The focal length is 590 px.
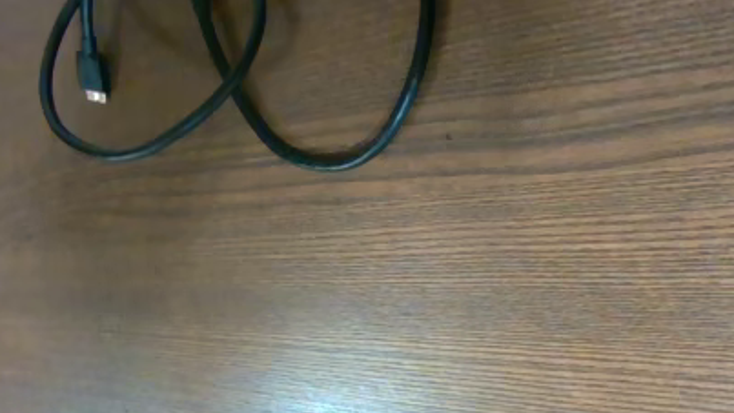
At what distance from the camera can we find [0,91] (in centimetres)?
42.2

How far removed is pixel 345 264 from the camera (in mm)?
264

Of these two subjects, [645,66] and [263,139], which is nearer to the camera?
[645,66]

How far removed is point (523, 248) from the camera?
8.34 inches

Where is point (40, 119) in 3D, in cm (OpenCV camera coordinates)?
(-20.1, -5.4, 39.6)

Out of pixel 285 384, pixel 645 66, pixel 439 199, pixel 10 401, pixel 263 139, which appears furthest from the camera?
pixel 10 401

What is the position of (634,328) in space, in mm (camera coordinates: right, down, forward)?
(91, 42, 190)

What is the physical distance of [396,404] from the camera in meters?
0.256

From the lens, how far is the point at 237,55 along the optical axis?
0.941 feet

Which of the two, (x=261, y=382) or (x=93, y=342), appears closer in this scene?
(x=261, y=382)

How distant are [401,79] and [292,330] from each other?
0.132 meters

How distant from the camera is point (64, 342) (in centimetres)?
41.9

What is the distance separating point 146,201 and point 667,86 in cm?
27.3

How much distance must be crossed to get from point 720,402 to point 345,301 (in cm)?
15.4

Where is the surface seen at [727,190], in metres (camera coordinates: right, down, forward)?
(0.110, -0.005, 0.169)

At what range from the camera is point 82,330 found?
402 millimetres

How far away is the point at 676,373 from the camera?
7.23 inches

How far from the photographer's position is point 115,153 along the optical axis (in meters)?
0.336

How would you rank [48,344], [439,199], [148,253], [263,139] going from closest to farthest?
1. [439,199]
2. [263,139]
3. [148,253]
4. [48,344]

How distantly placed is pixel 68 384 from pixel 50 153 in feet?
0.516

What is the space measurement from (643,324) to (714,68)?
3.36 inches

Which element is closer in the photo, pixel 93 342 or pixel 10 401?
pixel 93 342

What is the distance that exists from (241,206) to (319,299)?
0.204 ft
